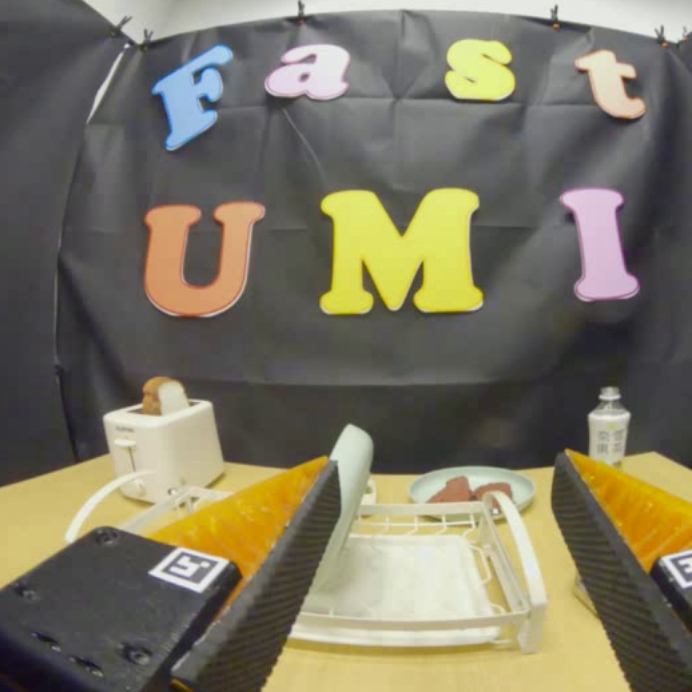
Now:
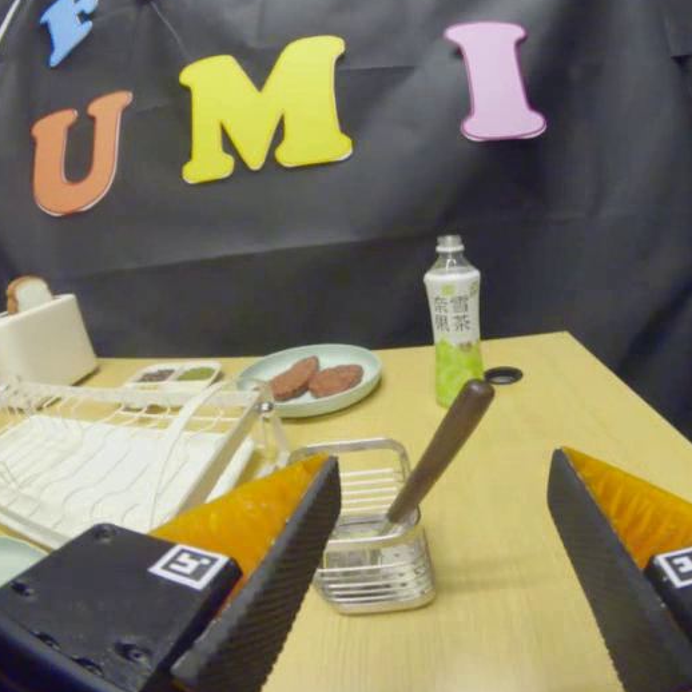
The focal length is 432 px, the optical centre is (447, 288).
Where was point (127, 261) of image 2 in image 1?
[252, 374]
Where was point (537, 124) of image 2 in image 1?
[633, 286]
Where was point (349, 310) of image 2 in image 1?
[475, 438]
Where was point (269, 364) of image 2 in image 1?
[427, 481]
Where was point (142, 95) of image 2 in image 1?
[275, 212]
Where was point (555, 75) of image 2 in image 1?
[643, 238]
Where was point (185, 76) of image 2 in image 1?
[326, 205]
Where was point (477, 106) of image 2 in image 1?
[587, 269]
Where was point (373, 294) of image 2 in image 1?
[497, 426]
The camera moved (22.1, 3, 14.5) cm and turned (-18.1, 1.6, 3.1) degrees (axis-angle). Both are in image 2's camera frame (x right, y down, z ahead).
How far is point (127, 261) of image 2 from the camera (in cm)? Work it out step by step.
In image 1: (252, 374)
Lens distortion: too large to triangulate
Estimated depth ≈ 69.6 cm
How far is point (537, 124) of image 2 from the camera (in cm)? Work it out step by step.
In image 1: (633, 286)
Lens distortion: too large to triangulate
Estimated depth ≈ 77.2 cm
